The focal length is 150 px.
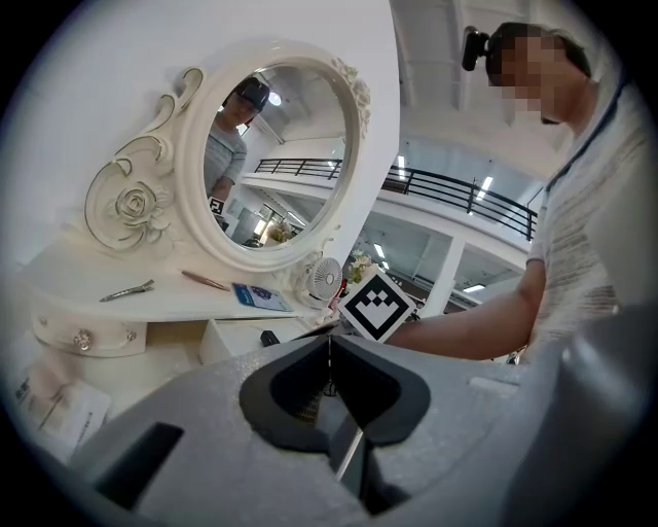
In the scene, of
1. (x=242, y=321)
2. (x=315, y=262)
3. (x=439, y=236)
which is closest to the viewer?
(x=242, y=321)

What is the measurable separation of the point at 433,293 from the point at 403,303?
99.78 inches

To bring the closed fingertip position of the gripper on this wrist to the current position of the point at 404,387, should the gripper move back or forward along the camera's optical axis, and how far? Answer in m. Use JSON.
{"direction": "back", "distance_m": 0.065}

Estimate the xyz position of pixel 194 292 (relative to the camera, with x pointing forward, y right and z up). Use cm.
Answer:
(22.6, -24.2, -6.0)

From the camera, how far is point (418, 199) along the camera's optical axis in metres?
2.560

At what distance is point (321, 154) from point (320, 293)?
14.781ft

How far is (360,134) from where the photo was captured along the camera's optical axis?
1.587ft

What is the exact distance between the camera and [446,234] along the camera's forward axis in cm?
223.3

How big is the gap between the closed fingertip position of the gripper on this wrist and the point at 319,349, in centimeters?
2.6

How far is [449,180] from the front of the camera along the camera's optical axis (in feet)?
8.536

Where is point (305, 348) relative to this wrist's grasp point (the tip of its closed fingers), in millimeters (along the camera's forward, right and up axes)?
(-25, -22, 1)

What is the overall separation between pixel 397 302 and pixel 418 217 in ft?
9.617

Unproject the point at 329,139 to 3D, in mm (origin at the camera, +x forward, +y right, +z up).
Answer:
(3789, 0, 3407)

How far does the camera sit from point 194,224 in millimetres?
223

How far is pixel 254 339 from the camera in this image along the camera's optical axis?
0.236 meters

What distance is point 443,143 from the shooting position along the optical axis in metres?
2.919

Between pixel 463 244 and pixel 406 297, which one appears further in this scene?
pixel 463 244

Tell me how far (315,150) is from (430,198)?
333.7cm

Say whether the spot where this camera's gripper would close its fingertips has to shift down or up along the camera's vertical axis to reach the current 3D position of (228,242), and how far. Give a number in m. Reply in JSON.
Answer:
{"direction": "up", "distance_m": 0.089}

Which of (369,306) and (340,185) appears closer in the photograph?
(369,306)

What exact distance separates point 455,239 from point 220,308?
2983 mm

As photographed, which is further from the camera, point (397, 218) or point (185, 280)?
point (397, 218)

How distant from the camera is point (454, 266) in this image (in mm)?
2041

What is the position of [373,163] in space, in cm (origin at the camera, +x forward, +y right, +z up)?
(68.1, 21.7, 47.4)

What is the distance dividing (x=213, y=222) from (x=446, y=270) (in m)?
2.761

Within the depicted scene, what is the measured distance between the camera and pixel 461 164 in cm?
295.8

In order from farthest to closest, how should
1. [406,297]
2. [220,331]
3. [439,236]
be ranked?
[439,236] → [220,331] → [406,297]
